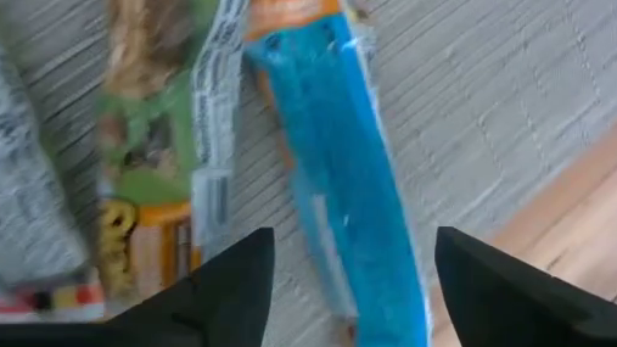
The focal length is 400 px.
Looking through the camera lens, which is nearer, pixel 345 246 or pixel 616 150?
pixel 345 246

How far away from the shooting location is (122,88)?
0.091 meters

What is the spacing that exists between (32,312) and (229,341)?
0.062 metres

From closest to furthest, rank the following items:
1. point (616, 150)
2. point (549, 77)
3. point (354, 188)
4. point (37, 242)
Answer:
point (37, 242) < point (354, 188) < point (549, 77) < point (616, 150)

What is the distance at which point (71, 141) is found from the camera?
0.108 m

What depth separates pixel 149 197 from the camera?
0.320 feet

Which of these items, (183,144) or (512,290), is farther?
(183,144)

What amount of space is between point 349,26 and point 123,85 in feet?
0.202

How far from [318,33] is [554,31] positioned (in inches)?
4.18

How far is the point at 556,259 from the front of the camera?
180 mm

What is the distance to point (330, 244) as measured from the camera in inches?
5.10

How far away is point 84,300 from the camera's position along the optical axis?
0.329 feet

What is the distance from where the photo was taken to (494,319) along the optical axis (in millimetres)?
76

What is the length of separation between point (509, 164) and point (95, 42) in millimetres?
153

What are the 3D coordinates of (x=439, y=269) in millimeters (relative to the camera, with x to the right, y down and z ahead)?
(35, 26, 104)

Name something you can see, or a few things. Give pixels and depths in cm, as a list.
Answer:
- blue bar (342, 217): 12.5 cm

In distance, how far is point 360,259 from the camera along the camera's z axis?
12.8cm

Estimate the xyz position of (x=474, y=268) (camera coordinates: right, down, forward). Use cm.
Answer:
(3.6, 2.0, 8.4)
